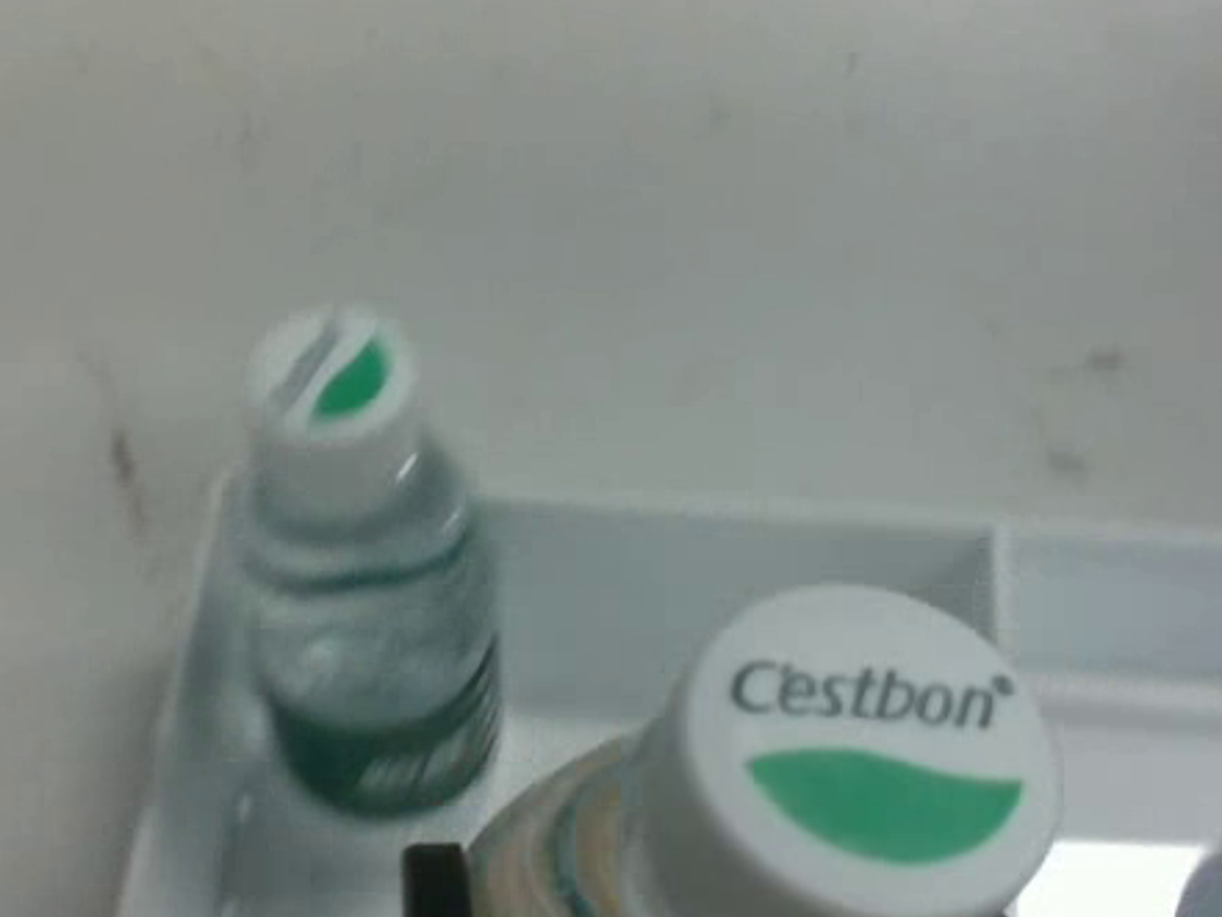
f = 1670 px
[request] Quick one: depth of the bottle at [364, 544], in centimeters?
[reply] 32.4
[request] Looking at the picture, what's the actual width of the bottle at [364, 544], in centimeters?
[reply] 5.1
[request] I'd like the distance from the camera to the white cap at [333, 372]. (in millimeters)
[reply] 302
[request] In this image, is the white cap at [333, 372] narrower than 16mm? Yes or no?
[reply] no
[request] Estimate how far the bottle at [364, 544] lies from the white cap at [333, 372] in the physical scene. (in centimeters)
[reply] 3.7
